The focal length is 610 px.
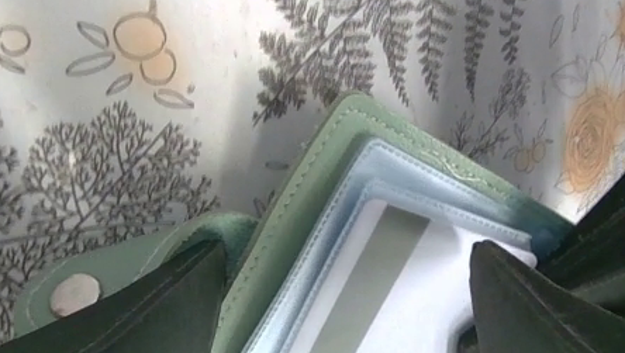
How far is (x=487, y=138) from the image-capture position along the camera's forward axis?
209 mm

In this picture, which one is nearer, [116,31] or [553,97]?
[116,31]

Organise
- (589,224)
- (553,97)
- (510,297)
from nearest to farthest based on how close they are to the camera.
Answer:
(510,297) → (589,224) → (553,97)

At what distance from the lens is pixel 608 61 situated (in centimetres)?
24.5

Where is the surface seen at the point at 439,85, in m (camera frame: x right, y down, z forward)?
(0.041, -0.029, 0.189)

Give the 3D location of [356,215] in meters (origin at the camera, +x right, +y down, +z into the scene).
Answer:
(0.011, 0.009, 0.145)

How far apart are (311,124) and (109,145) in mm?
54

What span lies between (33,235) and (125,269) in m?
0.022

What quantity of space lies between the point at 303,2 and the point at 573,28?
4.95 inches

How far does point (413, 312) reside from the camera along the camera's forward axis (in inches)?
6.48

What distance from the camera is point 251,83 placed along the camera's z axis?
0.150 m

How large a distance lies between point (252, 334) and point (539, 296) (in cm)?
7.8

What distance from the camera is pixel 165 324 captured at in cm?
10.8

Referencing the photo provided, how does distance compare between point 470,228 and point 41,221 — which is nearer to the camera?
point 41,221

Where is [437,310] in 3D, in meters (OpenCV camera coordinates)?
(0.035, 0.037, 0.167)

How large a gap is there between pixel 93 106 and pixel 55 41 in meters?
0.015

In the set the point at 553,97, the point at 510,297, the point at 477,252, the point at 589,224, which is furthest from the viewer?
the point at 553,97

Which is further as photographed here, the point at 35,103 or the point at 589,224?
the point at 589,224

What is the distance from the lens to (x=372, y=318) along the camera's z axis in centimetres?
16.1

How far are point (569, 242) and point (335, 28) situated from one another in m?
0.087

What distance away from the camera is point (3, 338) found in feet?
0.425

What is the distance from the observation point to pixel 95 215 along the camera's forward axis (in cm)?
13.5

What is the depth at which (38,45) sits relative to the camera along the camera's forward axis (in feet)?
0.397
